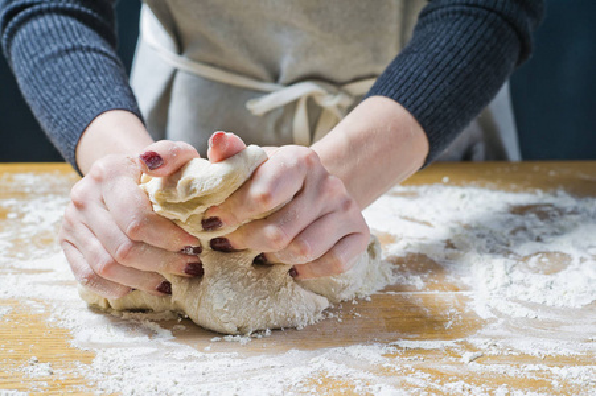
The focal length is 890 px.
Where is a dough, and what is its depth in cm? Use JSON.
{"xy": [235, 272], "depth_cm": 69.0}
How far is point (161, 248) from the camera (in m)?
0.672
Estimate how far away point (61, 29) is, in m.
0.873
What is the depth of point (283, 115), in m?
1.020
